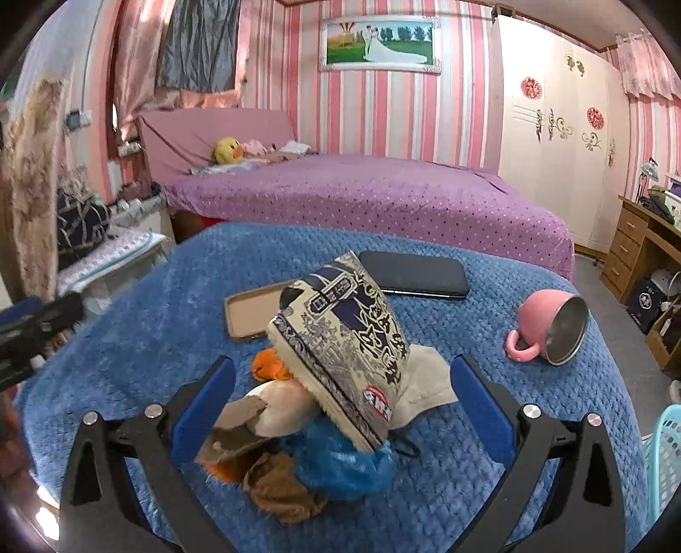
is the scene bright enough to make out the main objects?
Yes, the room is well lit and the main objects show up clearly.

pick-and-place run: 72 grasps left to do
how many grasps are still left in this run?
72 grasps

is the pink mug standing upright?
No, it's tipped over on its side.

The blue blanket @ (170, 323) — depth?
The distance between the lens and the blue blanket @ (170, 323) is 26.4 centimetres.

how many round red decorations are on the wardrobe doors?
two

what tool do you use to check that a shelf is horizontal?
a spirit level

